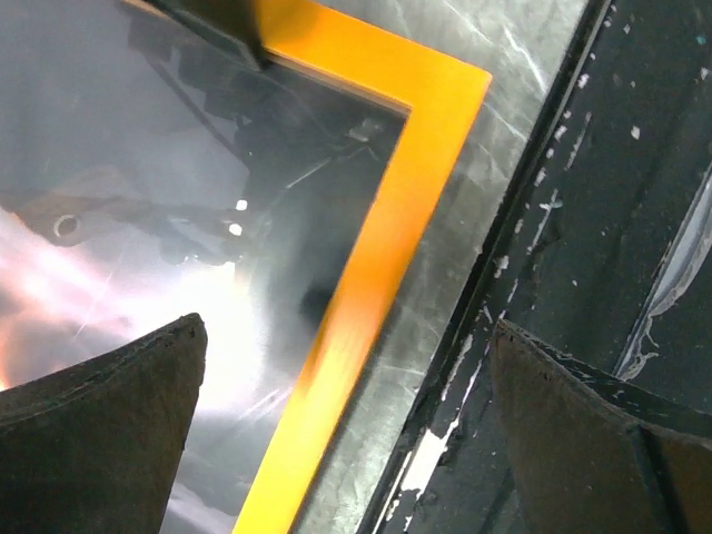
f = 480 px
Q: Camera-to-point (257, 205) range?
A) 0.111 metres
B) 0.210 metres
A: B
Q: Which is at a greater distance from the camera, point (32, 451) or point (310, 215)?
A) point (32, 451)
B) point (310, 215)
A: B
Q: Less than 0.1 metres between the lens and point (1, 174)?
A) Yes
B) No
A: B
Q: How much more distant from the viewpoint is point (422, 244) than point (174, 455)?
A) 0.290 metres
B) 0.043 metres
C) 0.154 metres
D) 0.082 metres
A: D
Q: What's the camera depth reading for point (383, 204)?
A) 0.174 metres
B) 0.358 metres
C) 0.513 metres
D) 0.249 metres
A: A
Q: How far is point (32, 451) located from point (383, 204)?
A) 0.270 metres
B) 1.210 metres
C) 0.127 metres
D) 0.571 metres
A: C
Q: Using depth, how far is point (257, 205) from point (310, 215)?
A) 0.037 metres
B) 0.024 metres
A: B
